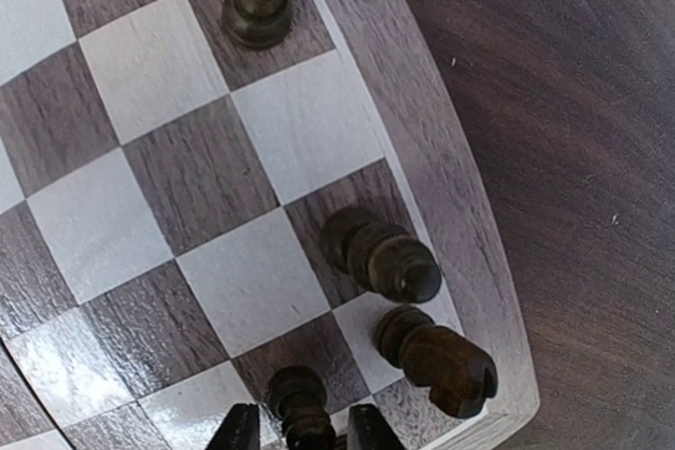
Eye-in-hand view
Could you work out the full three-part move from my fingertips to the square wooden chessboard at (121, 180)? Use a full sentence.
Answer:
Your fingertips get to the square wooden chessboard at (121, 180) if you move the hand 45 millimetres left, 52 millimetres up and 28 millimetres forward.
